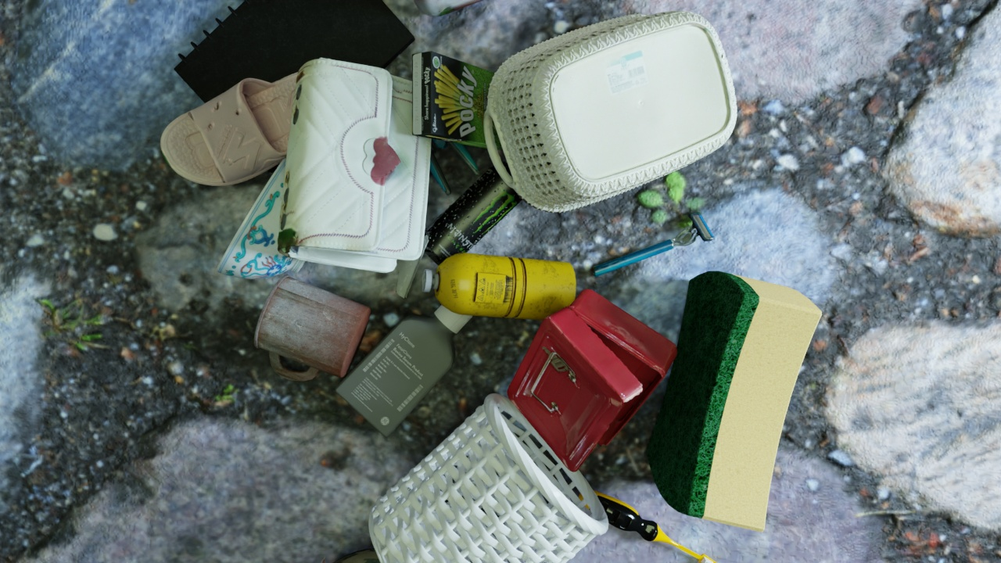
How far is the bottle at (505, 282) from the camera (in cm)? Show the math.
Edge pixels: (436, 281), (576, 294)
Actual span ≈ 15.7 cm
Span in pixels = √((576 − 436)² + (294 − 281)²) = 141 px
Focal length ≈ 720 px
Distance from the camera = focal length × actual span / span in pixels = 720 × 15.7 / 141 = 80.2 cm
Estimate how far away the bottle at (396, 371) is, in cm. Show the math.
Edge pixels: (467, 315), (368, 421)
Actual span ≈ 17.1 cm
Span in pixels = √((467 − 368)² + (421 − 315)²) = 145 px
Distance from the camera = focal length × actual span / span in pixels = 720 × 17.1 / 145 = 84.9 cm
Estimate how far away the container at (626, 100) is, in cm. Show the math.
Edge pixels: (489, 154), (728, 63)
Actual span ≈ 26.6 cm
Span in pixels = √((728 − 489)² + (154 − 63)²) = 256 px
Distance from the camera = focal length × actual span / span in pixels = 720 × 26.6 / 256 = 74.8 cm
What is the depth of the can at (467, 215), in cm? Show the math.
Edge pixels: (429, 257), (504, 183)
Actual span ≈ 12.1 cm
Span in pixels = √((504 − 429)² + (257 − 183)²) = 105 px
Distance from the camera = focal length × actual span / span in pixels = 720 × 12.1 / 105 = 83.0 cm
